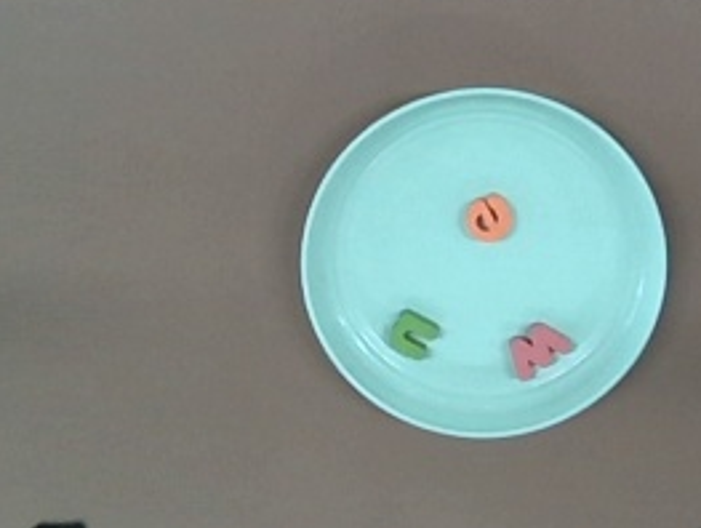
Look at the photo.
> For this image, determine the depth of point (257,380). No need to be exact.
25 inches.
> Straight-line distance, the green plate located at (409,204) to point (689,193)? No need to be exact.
6 inches.
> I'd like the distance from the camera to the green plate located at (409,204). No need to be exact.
23 inches.
